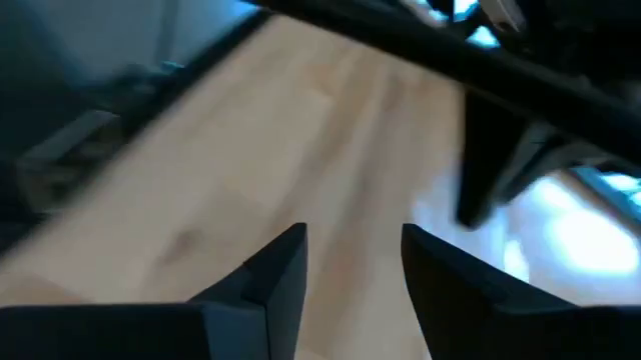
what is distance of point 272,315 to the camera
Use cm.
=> Approximately 6.3 cm
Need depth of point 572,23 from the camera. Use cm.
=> Approximately 12.7 cm
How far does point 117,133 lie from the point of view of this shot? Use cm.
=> Approximately 17.0 cm
